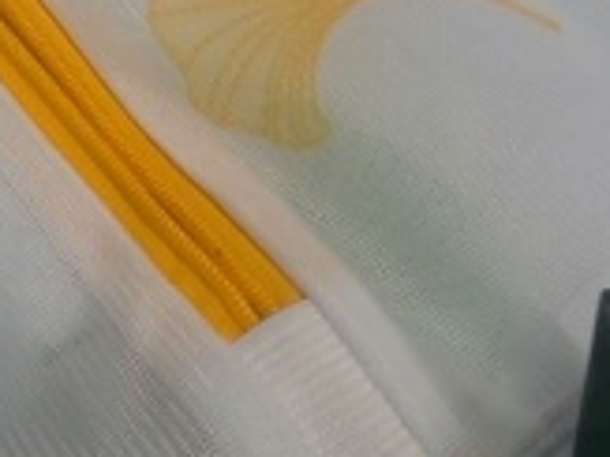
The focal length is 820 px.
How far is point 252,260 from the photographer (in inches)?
4.22

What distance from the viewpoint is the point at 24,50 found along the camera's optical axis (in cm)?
12.1

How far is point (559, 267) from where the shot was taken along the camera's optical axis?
11.8cm

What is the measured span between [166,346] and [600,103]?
77 mm

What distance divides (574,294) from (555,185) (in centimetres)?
1.7

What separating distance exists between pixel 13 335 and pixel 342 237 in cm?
4.6

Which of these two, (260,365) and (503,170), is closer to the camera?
(260,365)

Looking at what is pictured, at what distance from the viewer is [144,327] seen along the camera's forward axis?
4.00 inches

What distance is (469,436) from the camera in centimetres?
10.4

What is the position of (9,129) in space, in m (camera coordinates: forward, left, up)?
(0.115, 0.043, 0.015)

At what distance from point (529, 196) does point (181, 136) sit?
50 mm

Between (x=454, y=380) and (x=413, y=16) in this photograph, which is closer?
(x=454, y=380)

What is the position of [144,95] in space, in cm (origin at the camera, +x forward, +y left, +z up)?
(12.0, 2.4, 2.0)

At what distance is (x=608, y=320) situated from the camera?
0.284ft

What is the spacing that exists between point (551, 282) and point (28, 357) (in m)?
0.072

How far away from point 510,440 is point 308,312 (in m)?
0.031

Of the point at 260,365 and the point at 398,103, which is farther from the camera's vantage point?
the point at 398,103

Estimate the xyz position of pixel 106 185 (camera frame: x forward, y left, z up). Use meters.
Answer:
(0.112, 0.028, 0.006)

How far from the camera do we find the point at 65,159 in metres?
0.113

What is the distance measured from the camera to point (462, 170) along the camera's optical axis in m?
0.123

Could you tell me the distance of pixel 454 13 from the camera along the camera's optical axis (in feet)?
0.443
